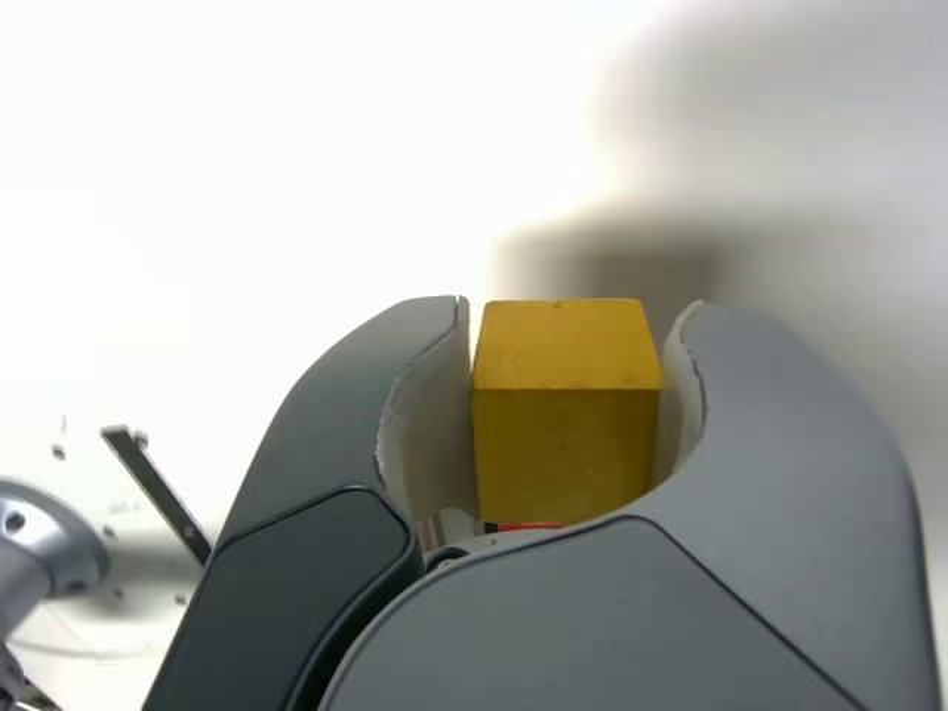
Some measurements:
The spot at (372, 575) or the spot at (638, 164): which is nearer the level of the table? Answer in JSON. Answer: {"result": "spot at (638, 164)"}
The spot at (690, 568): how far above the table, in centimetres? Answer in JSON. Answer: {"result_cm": 16.6}
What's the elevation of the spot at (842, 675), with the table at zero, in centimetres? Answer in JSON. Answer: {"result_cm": 17.5}
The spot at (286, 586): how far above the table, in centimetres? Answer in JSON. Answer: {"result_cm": 17.1}
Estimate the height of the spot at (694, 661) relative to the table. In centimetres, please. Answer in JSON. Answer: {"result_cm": 17.6}
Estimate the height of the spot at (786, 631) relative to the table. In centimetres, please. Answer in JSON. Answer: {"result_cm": 17.2}
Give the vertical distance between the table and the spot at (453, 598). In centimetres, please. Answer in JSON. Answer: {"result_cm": 17.2}
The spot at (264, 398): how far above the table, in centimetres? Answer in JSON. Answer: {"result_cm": 0.0}
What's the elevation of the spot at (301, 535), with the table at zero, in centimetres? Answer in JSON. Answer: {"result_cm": 16.4}
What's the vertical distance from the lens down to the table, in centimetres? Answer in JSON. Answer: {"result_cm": 20.7}
